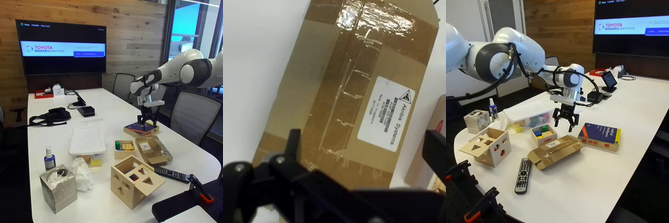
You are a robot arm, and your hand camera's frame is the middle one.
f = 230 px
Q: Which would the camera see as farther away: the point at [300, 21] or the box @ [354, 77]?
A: point at [300, 21]
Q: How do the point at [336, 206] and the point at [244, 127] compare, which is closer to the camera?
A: point at [336, 206]
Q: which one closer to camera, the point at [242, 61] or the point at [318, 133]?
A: point at [318, 133]
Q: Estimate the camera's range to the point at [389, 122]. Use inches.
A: 10.7
